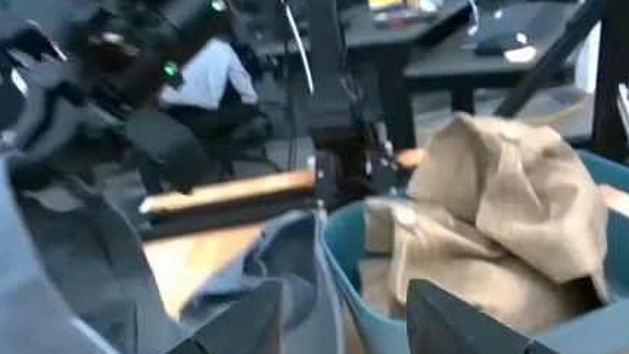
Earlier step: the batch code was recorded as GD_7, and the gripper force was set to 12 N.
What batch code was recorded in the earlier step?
GD_7
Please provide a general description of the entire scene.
A dark gripper is positioned in front of a teal bin holding crumpled tan fabric, with blue-gray fabric to the left. Black mechanical equipment stands around a wooden surface. The blurred background shows desks and a person in a light-coloured top seated in what appears to be an office or laboratory.
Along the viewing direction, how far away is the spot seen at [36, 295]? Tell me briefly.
Maybe 0.240 m.
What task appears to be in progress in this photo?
Sorting or handling clothing
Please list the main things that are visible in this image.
Tan fabric, a teal bin, blue-gray fabric, dark gripper fingers, black robotic equipment, a wooden surface, desks and a seated person are visible.
